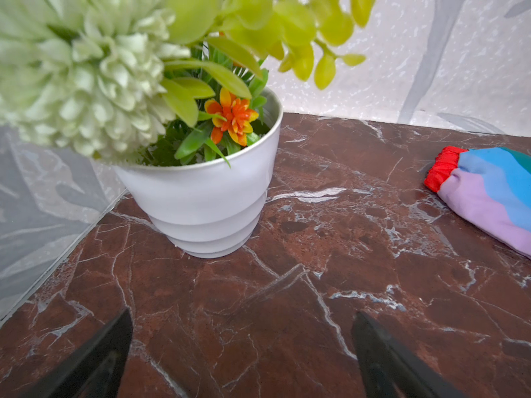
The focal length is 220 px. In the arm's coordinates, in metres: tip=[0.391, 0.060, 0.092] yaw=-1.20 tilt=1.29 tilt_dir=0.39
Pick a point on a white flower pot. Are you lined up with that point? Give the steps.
White flower pot: at (207, 206)
Where the gripper would land if lowered straight down: (244, 376)
Error right in the image ≈ -0.018 m
Error up in the image ≈ 0.066 m
Image right, in the arm's axes = (cos(yaw), sin(yaw)) = (cos(-1.20), sin(-1.20)) = (0.362, -0.932)
Image up, in the arm's axes = (-sin(yaw), cos(yaw)) = (0.932, 0.362)
Move = error right · image right + error up · image up = -0.018 · (0.362, -0.932) + 0.066 · (0.932, 0.362) = (0.055, 0.041) m
Goal = tip + move = (0.391, 0.060) + (0.055, 0.041) = (0.446, 0.101) m
Length of the move = √(0.055² + 0.041²) = 0.069 m
Lined up (within 0.02 m)? 0.069 ≥ 0.02, so no
